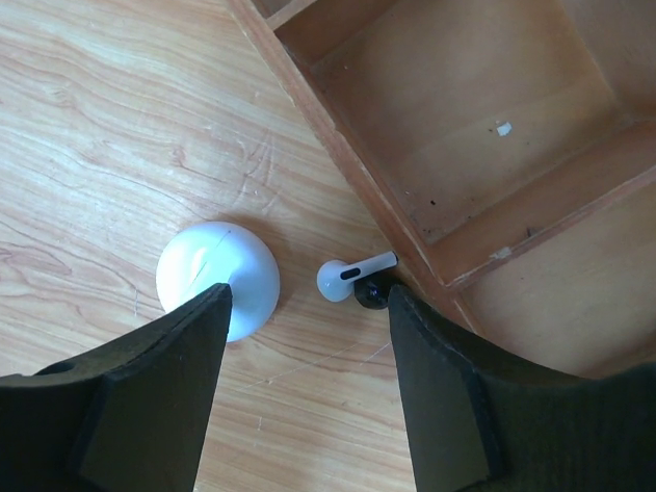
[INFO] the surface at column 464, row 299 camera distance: 16 centimeters
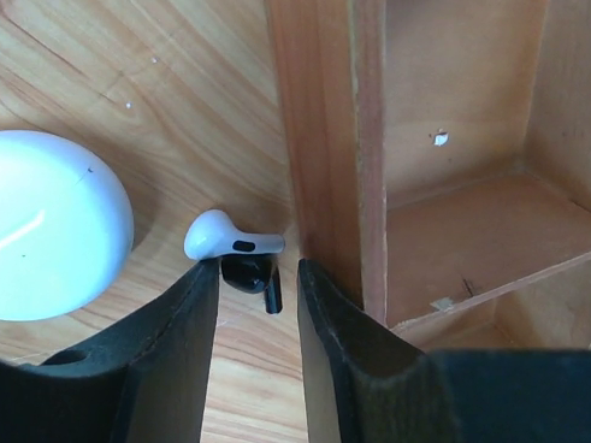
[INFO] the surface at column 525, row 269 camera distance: 13 centimeters
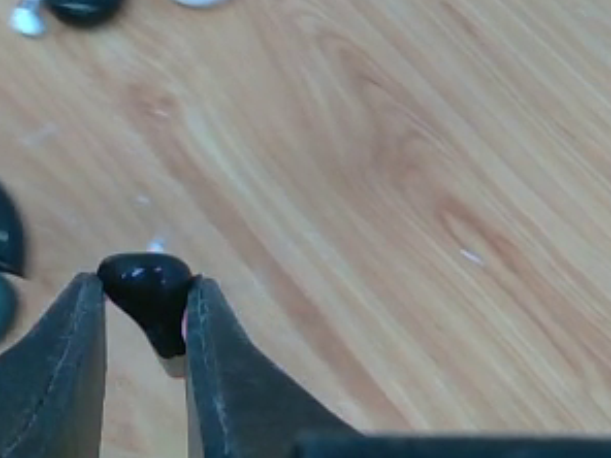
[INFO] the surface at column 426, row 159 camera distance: 44 centimeters
